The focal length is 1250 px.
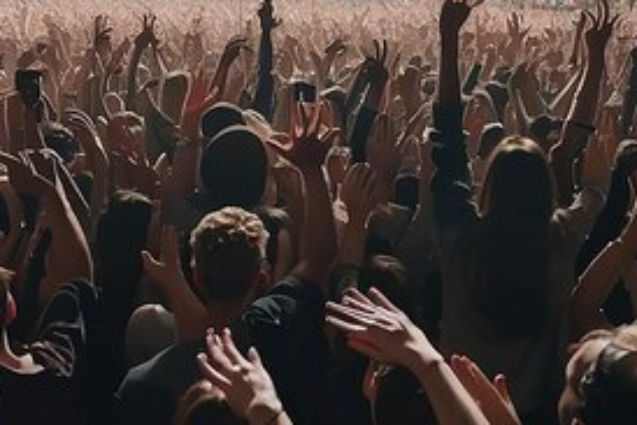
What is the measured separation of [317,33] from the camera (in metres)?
15.1

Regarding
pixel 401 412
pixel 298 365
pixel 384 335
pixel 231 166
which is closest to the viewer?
pixel 384 335

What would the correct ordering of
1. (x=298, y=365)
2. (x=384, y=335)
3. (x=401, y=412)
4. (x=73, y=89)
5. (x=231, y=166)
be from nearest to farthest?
(x=384, y=335), (x=401, y=412), (x=298, y=365), (x=231, y=166), (x=73, y=89)

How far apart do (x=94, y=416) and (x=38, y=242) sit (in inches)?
41.2

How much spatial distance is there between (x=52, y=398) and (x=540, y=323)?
1.72 m

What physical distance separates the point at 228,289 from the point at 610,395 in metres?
1.32

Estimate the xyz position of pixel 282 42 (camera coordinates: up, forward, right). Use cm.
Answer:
(181, 1331, -39)

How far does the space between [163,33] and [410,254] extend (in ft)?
37.4

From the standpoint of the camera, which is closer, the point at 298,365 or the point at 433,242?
the point at 298,365

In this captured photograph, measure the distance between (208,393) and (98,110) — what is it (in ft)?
21.8

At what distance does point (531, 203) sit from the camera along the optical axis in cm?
451

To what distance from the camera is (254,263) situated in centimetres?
378

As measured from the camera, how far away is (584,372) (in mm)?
2896

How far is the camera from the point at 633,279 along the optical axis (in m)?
4.48

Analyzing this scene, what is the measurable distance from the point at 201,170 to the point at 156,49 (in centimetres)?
536

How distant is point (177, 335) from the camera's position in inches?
158

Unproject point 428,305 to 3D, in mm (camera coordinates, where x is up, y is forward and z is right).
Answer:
(-378, 5160, 444)

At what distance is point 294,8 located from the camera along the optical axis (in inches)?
999

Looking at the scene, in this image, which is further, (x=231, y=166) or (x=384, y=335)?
(x=231, y=166)

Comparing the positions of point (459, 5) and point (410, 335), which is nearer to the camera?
point (410, 335)

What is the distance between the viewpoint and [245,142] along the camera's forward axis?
5.45 metres

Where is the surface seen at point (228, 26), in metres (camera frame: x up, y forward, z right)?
(2.72, 18.20, -1.31)

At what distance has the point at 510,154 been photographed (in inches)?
177
